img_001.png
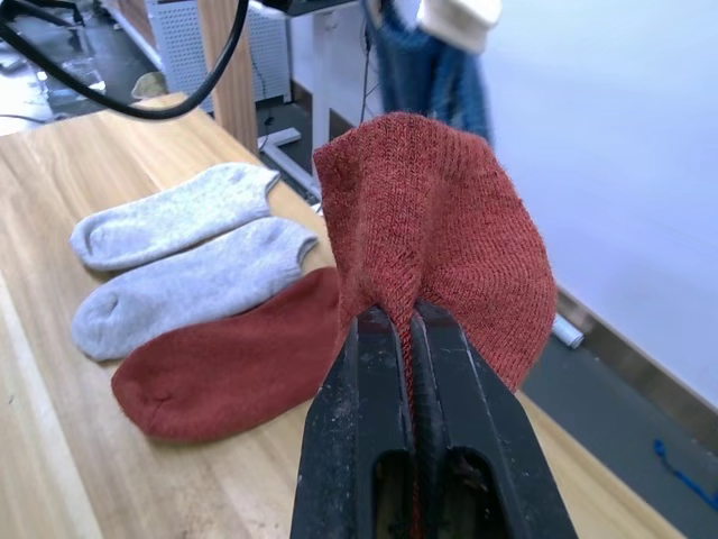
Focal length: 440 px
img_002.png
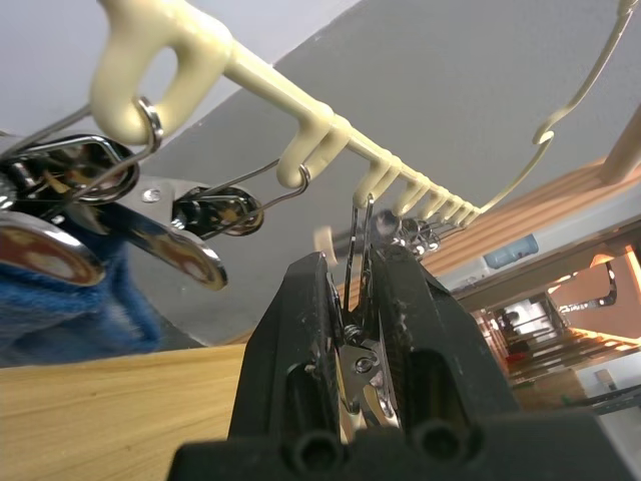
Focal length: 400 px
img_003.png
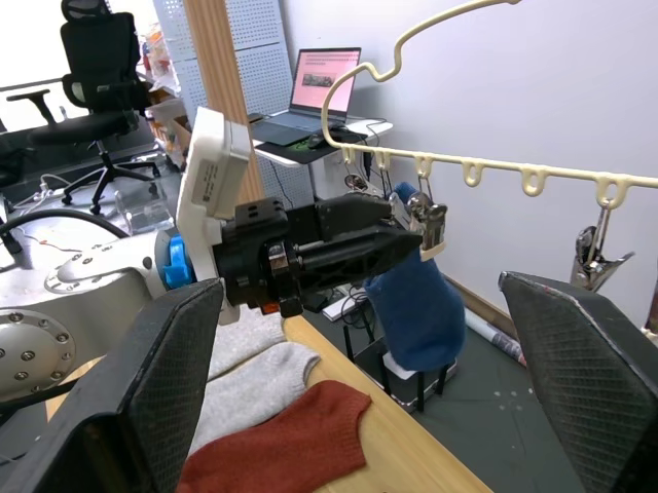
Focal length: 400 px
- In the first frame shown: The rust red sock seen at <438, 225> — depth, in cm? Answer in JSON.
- {"estimate_cm": 12.0}
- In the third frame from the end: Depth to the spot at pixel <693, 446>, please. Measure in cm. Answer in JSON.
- {"estimate_cm": 100.1}
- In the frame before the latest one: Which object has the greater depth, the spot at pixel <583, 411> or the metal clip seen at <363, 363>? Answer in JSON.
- {"estimate": "metal clip seen at <363, 363>"}
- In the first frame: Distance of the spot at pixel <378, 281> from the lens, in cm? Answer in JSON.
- {"estimate_cm": 10.4}
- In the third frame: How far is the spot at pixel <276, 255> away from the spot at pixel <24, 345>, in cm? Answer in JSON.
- {"estimate_cm": 13.0}
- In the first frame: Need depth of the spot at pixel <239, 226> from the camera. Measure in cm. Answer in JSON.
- {"estimate_cm": 39.6}
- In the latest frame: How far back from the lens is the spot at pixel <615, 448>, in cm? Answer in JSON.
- {"estimate_cm": 6.5}
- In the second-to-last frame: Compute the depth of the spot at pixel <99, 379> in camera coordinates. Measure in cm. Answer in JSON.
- {"estimate_cm": 30.7}
